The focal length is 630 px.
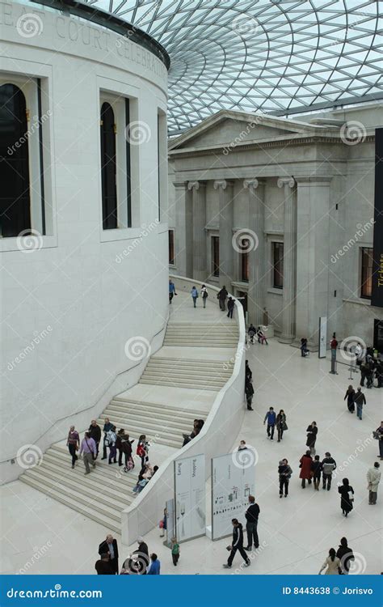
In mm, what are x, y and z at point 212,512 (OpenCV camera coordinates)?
(501, 5078, 15211)

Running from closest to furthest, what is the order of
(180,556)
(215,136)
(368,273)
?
(180,556)
(368,273)
(215,136)

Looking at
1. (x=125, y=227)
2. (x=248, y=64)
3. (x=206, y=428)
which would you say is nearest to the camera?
(x=206, y=428)

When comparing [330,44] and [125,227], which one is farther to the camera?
[330,44]

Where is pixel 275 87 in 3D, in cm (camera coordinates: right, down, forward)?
(693, -1775, 5138)

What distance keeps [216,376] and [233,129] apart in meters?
20.1

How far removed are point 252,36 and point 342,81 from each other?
8.81m

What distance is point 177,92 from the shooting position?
196ft

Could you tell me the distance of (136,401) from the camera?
2261cm

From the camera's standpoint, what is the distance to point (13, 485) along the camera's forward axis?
18656 mm

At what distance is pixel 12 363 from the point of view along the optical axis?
18.6 meters

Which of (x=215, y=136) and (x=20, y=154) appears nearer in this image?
(x=20, y=154)

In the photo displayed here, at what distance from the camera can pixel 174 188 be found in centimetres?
4847

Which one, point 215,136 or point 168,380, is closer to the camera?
point 168,380

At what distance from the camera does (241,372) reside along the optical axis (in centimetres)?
2348

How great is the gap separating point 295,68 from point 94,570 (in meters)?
42.3

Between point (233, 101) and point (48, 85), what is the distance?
4019 cm

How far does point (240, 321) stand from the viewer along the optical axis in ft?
90.5

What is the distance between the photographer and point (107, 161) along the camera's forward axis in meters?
23.3

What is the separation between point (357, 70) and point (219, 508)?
127 feet

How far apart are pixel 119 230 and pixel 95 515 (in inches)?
416

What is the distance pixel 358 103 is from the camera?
50.5 metres

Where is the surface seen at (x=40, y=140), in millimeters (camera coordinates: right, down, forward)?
(-4727, -5107, 19625)
